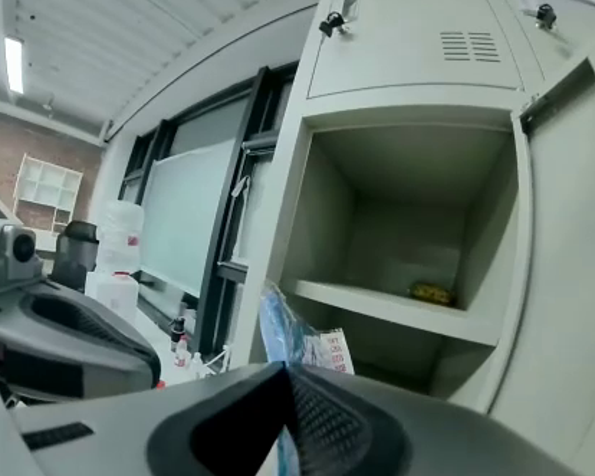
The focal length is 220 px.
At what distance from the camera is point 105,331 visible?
0.094 metres

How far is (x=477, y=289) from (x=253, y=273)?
0.345 meters

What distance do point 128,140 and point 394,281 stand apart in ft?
13.402

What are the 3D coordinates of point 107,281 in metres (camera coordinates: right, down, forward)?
(-1.139, 0.238, 1.025)

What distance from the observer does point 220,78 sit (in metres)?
1.698

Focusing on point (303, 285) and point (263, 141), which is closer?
point (303, 285)

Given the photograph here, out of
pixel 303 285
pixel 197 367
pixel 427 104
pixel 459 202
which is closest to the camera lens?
pixel 427 104

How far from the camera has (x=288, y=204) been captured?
26.9 cm

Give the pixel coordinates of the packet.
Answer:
[306,344]

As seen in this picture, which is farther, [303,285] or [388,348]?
[388,348]

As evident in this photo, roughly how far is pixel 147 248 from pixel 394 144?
8.387 ft

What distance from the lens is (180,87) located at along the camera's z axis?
1856 mm

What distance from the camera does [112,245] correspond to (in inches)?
42.63

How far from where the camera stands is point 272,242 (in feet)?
0.839

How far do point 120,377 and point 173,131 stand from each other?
314.4cm

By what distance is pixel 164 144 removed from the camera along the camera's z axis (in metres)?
2.415

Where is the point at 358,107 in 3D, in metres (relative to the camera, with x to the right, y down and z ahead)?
(0.072, -0.154, 0.234)

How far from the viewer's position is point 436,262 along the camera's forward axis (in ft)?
1.652
